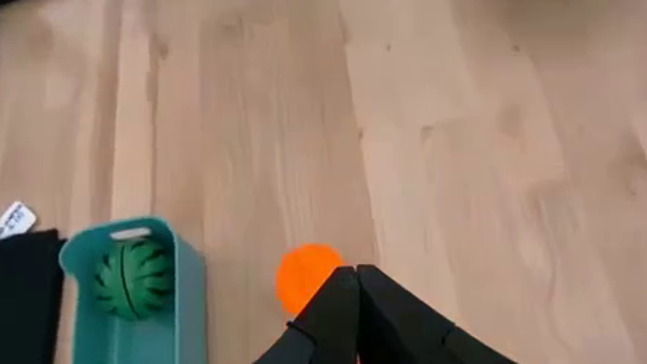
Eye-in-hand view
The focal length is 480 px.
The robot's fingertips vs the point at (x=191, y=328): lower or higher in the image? higher
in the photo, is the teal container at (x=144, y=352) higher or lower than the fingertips lower
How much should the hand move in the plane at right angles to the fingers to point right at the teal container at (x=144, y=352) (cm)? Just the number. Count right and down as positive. [-13.8, +18.4]
